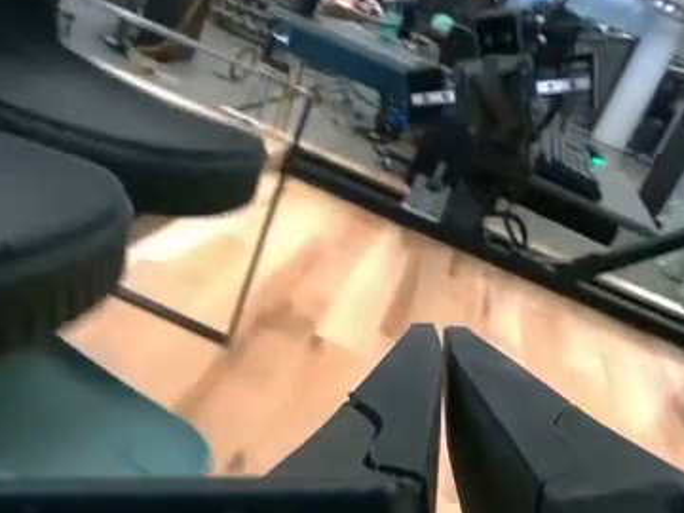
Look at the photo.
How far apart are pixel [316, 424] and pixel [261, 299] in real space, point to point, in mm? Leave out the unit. 135
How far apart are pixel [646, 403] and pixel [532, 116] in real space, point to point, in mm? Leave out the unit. 325
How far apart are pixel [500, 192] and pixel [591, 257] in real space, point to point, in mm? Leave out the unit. 145
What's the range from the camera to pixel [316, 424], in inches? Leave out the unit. 15.2
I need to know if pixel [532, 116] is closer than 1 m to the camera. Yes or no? Yes
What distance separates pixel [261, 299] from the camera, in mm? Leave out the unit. 492
